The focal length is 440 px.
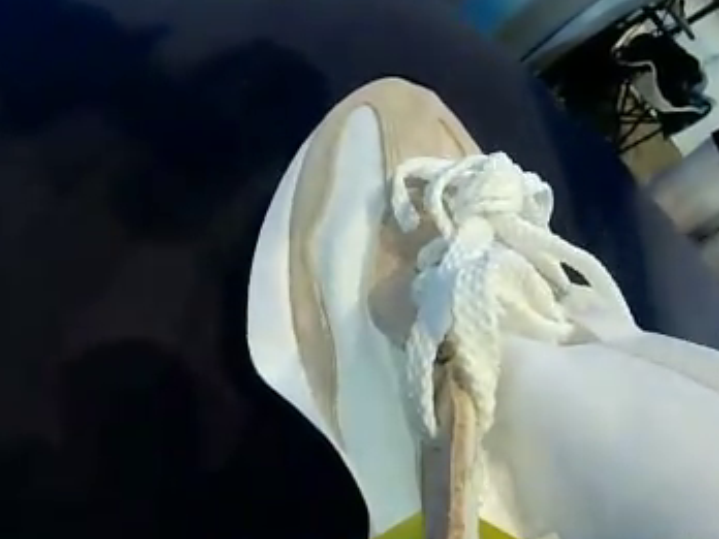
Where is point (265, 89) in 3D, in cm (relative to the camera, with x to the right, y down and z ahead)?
(-6.5, -11.8, 26.6)

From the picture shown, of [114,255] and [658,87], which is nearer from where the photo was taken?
[114,255]

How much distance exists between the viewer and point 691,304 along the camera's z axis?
40.4cm

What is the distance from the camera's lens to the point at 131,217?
207 millimetres

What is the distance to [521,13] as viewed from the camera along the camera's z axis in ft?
1.947

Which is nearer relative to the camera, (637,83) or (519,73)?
(519,73)

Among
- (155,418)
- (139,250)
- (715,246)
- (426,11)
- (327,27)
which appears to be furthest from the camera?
(715,246)

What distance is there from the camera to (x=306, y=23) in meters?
0.302

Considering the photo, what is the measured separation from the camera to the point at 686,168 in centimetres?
78.6

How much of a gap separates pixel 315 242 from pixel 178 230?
0.106 meters

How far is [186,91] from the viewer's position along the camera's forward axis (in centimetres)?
24.4

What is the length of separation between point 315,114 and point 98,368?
195 millimetres

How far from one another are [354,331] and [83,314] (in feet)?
0.465

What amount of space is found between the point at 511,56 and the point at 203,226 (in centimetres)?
35.5

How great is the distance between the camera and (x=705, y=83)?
1514 millimetres

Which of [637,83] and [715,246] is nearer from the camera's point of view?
[715,246]

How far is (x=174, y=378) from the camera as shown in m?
0.189

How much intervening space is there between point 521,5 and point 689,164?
0.568m

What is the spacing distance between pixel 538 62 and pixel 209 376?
818 mm

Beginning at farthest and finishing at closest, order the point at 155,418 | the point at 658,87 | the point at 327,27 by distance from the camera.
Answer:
the point at 658,87 → the point at 327,27 → the point at 155,418

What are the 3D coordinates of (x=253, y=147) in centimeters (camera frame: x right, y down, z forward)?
(-6.4, -7.3, 24.8)

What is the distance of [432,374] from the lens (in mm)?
98

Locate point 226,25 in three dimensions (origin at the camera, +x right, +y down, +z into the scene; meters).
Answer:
(-0.103, -0.178, 0.272)
